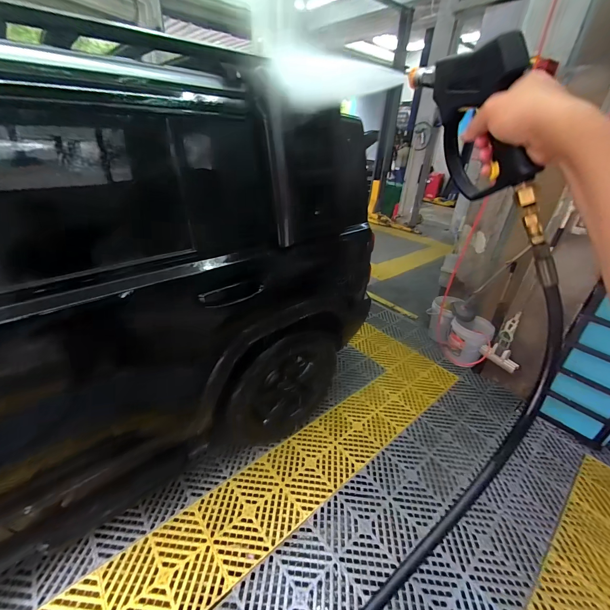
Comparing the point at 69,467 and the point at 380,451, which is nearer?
the point at 69,467

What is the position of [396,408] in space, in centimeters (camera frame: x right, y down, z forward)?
(67.1, 76.1, 217.4)

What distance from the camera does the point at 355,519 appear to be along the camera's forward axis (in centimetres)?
149.0

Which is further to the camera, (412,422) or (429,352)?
(429,352)

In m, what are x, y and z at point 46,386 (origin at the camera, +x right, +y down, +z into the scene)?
(-1.385, 0.435, 1.588)

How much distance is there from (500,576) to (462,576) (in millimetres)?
181

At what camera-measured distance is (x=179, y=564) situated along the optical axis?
1.272 metres

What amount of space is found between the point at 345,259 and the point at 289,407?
934 millimetres

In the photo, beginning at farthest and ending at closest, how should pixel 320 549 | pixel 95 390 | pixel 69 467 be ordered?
pixel 95 390 → pixel 320 549 → pixel 69 467

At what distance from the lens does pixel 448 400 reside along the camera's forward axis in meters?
2.270

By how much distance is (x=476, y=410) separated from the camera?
224.2 cm

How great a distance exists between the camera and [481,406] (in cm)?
230.4

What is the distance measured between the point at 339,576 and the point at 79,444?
1.559 metres

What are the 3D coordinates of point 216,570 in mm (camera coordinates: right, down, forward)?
(-380, 1137, 1268)

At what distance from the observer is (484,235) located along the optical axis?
2.429 metres

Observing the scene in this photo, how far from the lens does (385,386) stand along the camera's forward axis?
2351 millimetres

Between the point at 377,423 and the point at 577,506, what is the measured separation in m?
1.146

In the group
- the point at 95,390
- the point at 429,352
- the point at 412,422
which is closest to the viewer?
the point at 95,390

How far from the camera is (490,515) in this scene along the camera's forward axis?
5.190 feet

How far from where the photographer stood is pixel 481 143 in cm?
37.7

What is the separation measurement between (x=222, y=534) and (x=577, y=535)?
1815 millimetres

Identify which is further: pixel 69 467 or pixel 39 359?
pixel 39 359

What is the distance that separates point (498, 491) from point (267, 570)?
1.343 m
